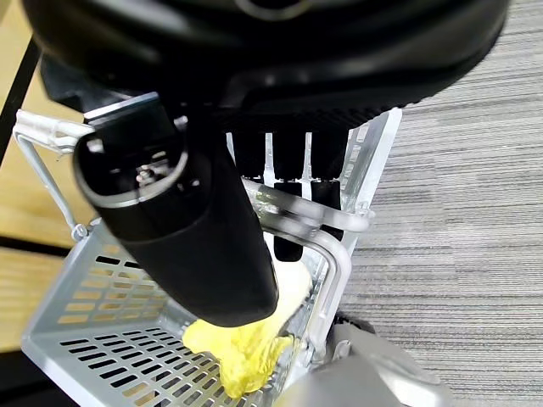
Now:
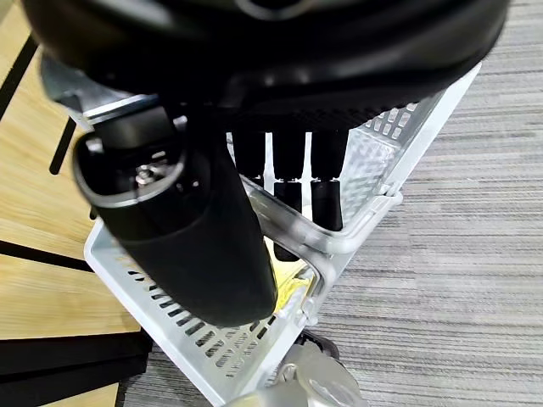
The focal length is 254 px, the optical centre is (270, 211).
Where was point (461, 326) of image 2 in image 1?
[503, 299]
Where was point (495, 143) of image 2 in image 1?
[530, 107]
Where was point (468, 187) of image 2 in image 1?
[505, 155]
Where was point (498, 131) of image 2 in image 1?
[534, 94]
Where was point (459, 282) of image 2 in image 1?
[499, 255]
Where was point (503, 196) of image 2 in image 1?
[542, 162]
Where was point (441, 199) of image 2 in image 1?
[476, 169]
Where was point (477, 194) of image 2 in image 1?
[514, 162]
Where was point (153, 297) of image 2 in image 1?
hidden
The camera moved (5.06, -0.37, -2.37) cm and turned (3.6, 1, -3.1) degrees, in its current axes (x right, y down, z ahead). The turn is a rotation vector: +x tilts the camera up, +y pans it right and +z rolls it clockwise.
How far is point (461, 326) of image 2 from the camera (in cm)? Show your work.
Match in image 1: (503, 299)
Lens distortion: small
Without the rotation = (503, 299) rotated by (-3.6, -1, 3.1) degrees = (495, 328)
Shift in x = 495 − 461 = 34 px
Pixels from centre = 495 − 270 = 225 px
Depth = (focal length × move right − pixels from centre × move ahead) ÷ shift = (254 × 5.06 − 225 × (-2.37)) ÷ 34 = (1285.24 − (-533.25)) ÷ 34 = 1818.49 ÷ 34 = 53.5 cm
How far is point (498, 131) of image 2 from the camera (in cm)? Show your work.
Match in image 1: (534, 94)
Lens distortion: too large to triangulate
Depth by eye ≈ 65.1 cm
